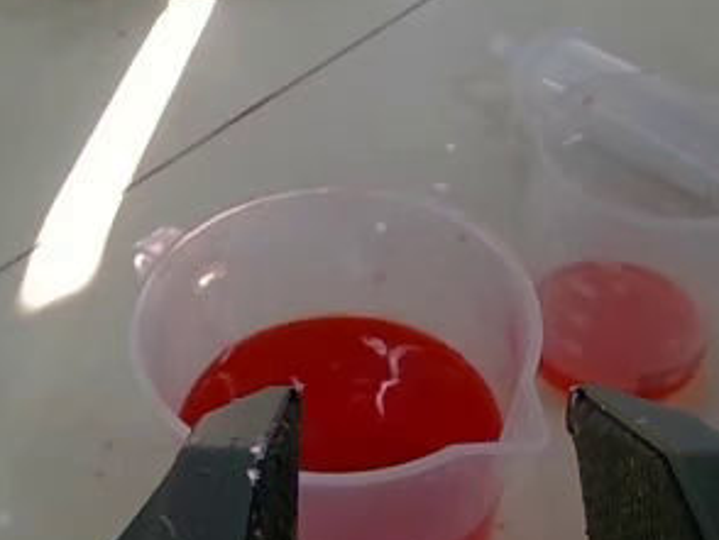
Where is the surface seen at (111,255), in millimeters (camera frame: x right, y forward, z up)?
(-100, 388, 6)

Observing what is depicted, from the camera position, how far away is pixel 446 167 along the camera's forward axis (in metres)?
0.424

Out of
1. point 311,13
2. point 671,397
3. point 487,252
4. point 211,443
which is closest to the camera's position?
point 211,443

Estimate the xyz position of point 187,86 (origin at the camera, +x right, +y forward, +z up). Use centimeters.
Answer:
(-8.4, 47.5, 8.9)

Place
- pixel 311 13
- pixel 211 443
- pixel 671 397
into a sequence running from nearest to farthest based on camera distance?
pixel 211 443 < pixel 671 397 < pixel 311 13

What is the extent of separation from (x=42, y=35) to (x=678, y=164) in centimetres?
32.2

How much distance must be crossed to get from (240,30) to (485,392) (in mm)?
316

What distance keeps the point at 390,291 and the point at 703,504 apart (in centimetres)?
19.9

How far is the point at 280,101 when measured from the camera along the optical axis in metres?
0.466

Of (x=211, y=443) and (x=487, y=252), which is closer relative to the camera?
(x=211, y=443)

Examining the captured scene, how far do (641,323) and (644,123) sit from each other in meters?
0.149

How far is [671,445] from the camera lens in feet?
0.257

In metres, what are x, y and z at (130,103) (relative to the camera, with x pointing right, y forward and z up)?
(-0.109, 0.465, 0.079)

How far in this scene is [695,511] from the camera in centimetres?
7.0

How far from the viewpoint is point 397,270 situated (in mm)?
263

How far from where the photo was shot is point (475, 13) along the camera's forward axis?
0.521 m

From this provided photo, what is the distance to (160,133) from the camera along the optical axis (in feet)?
1.474

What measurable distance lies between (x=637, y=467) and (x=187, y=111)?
1.319ft

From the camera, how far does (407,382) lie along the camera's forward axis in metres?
0.261

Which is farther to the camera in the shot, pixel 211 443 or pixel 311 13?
pixel 311 13

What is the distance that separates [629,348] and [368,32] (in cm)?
26.1

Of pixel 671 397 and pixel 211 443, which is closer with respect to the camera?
pixel 211 443

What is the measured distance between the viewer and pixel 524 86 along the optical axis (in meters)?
0.467
